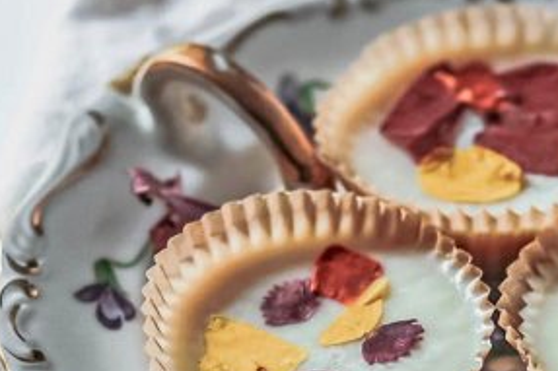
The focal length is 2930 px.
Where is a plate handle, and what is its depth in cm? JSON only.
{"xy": [238, 101], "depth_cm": 58.4}
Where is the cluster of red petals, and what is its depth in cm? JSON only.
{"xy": [506, 113], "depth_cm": 60.2}
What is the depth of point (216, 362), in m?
0.55
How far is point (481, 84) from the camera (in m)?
0.61
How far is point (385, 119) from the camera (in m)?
0.60
